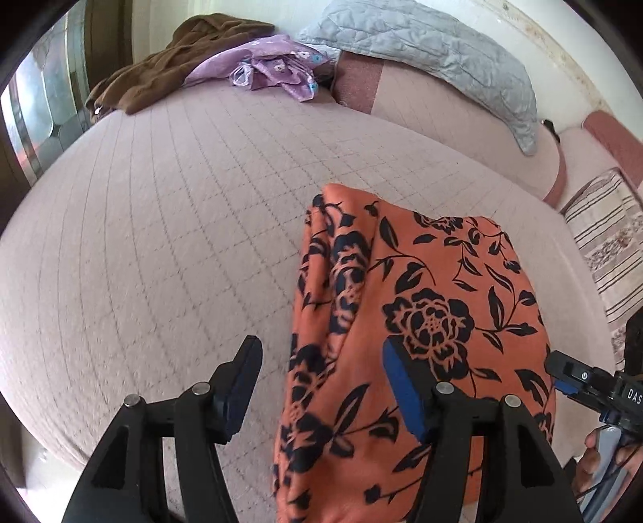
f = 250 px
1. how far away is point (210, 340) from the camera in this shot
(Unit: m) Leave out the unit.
0.178
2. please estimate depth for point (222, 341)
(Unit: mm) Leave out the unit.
179
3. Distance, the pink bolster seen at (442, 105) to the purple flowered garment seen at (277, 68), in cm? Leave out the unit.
32.2
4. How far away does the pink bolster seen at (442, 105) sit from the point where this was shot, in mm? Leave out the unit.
354
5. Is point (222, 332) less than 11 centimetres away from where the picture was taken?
no
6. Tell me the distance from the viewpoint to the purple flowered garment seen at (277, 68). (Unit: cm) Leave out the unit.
34.2
